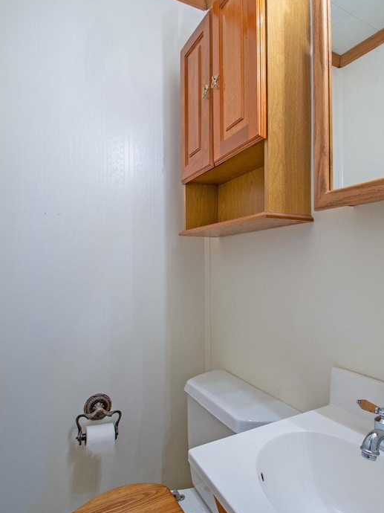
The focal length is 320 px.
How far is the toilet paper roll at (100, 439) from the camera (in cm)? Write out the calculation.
Opposite edges: (100, 422), (100, 455)
Actual size: about 13.3 cm
Size in pixels = 455 - 422 = 33 px
Distance from the camera = focal length * actual size / size in pixels = 320 * 13.3 / 33 = 129.0 cm
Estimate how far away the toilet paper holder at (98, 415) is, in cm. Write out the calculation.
Opposite edges: (106, 394), (79, 445)
Actual size: about 24.2 cm
Size in pixels = sqrt((106 - 79)^2 + (445 - 394)^2) = 58 px
Distance from the camera = focal length * actual size / size in pixels = 320 * 24.2 / 58 = 133.5 cm
